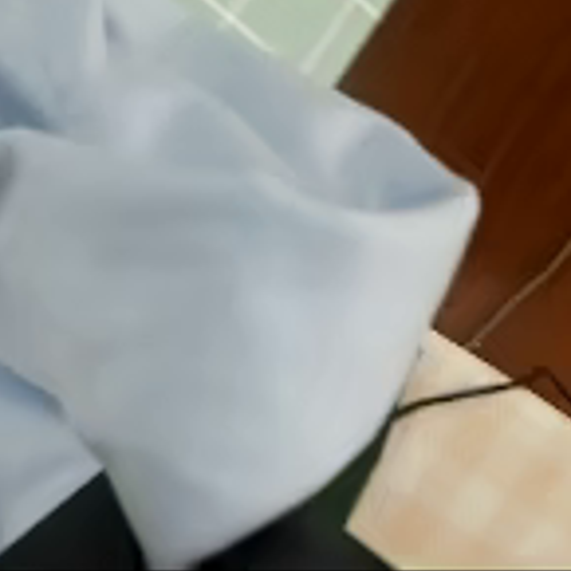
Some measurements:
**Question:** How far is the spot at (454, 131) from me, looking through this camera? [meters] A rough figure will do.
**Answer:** Depth: 1.63m.

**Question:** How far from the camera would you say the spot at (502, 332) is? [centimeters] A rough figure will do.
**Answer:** Depth: 170cm.

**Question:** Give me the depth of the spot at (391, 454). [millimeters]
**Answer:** Roughly 629mm.

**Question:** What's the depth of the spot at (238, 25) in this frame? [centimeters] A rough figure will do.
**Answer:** Depth: 49cm.

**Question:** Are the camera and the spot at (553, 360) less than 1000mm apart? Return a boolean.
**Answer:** False

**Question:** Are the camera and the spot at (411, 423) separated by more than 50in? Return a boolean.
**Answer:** False

